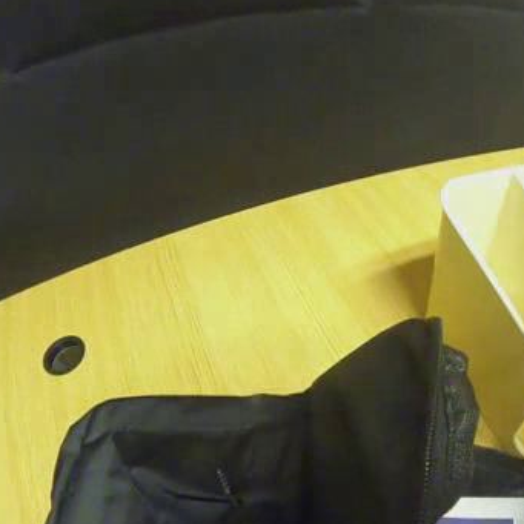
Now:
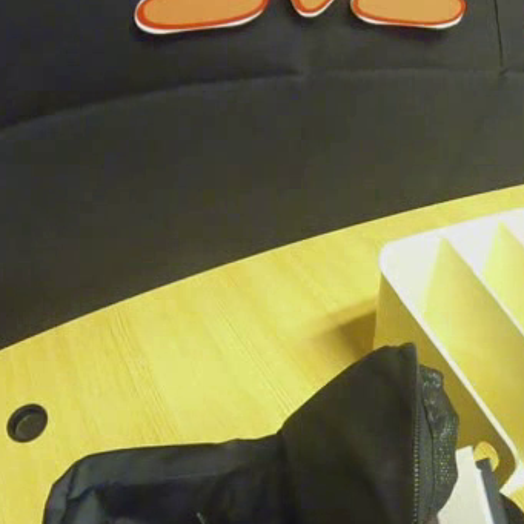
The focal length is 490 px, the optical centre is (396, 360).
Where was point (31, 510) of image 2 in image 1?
[52, 449]
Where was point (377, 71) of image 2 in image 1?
[445, 7]
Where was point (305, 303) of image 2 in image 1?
[362, 241]
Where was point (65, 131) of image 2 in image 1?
[109, 62]
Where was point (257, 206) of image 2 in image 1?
[317, 141]
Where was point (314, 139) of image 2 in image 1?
[378, 72]
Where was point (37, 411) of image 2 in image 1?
[76, 343]
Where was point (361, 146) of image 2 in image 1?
[430, 83]
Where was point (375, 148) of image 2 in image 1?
[445, 86]
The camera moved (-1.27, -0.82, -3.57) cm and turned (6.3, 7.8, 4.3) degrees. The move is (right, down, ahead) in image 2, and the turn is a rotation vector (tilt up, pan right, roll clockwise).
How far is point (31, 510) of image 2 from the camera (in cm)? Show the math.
Match in image 1: (52, 449)
Lens distortion: too large to triangulate
Depth ≈ 39.1 cm
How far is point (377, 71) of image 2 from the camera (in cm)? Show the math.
Match in image 1: (445, 7)
Lens distortion: too large to triangulate
Depth ≈ 46.7 cm
